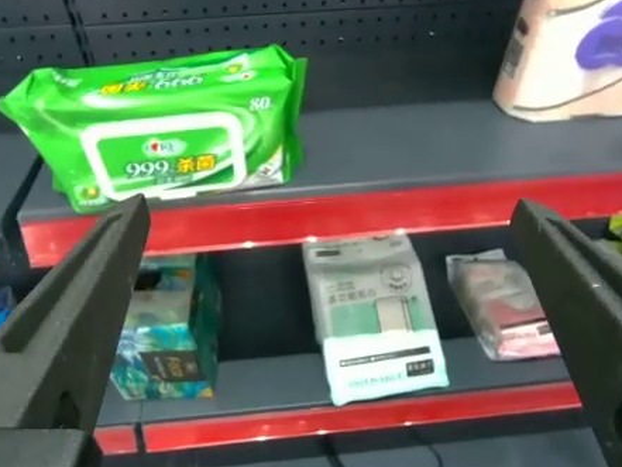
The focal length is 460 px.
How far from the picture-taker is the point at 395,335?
0.706m

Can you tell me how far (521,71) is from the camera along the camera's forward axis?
462 millimetres

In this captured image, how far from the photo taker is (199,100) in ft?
1.060

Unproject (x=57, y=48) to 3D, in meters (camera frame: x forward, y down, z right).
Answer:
(0.596, -0.244, -0.336)

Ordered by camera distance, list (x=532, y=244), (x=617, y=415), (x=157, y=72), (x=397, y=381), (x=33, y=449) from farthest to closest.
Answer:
(x=397, y=381)
(x=157, y=72)
(x=532, y=244)
(x=617, y=415)
(x=33, y=449)

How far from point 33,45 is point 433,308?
0.732 metres

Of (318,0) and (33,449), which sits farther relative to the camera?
(318,0)

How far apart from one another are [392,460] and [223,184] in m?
0.879

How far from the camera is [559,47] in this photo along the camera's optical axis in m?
0.429

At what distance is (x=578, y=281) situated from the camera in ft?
0.321

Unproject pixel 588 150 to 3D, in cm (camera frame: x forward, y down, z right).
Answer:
(42.5, -7.5, 25.2)

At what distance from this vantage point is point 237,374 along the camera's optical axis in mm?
746

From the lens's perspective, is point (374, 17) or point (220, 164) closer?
point (220, 164)

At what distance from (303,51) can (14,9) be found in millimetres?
367

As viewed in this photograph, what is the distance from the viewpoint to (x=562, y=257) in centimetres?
10.4

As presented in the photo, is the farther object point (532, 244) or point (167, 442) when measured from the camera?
point (167, 442)

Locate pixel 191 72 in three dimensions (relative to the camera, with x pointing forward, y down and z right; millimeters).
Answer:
(346, -121, -91)

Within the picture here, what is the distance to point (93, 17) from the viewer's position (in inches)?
22.86

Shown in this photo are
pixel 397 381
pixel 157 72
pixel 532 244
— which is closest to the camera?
pixel 532 244

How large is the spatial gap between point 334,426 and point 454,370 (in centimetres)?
20.9

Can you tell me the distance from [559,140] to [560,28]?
9.9 cm

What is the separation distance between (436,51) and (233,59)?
1.127 ft

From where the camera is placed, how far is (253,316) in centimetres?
80.8
